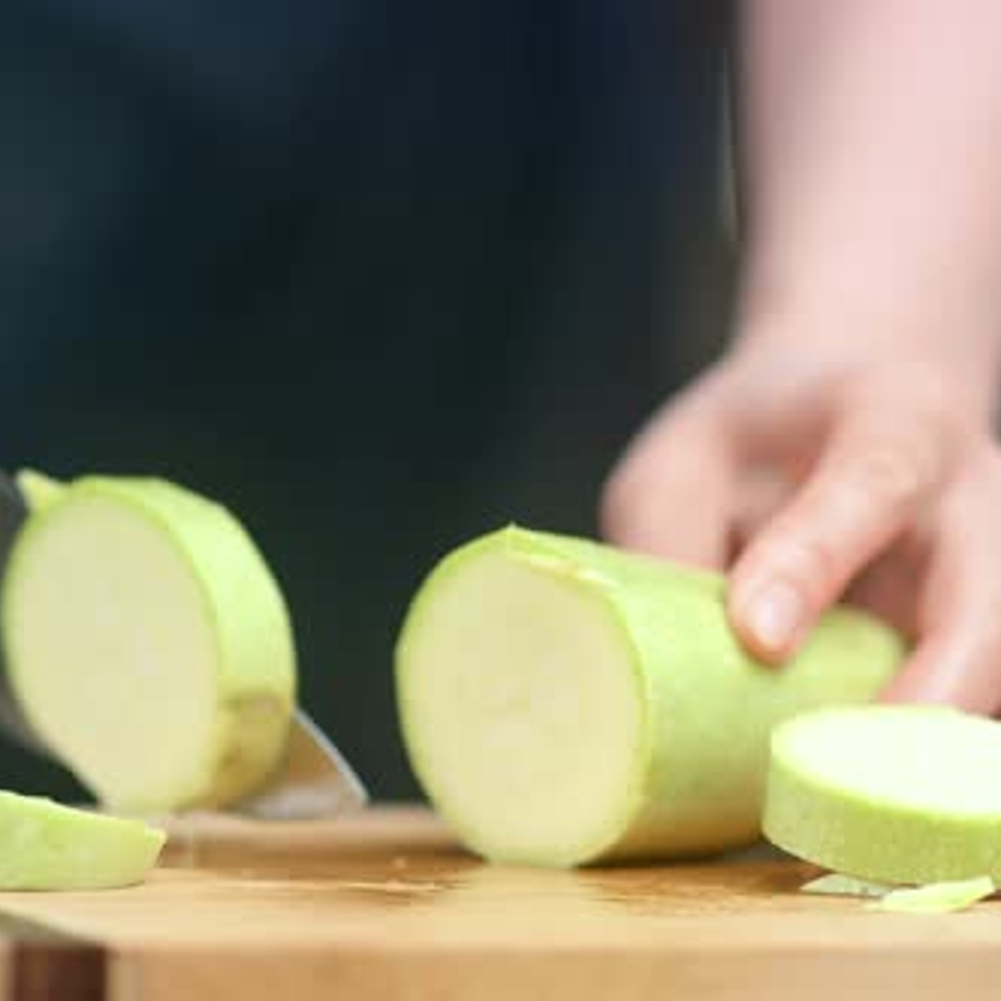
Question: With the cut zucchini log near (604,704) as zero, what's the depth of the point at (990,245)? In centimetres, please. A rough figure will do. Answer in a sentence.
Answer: The gap is 21cm.

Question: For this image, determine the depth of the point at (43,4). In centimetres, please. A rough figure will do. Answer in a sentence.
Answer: I'd say 92cm.

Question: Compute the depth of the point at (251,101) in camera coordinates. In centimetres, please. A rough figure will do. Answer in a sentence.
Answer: It's roughly 94cm from the lens.

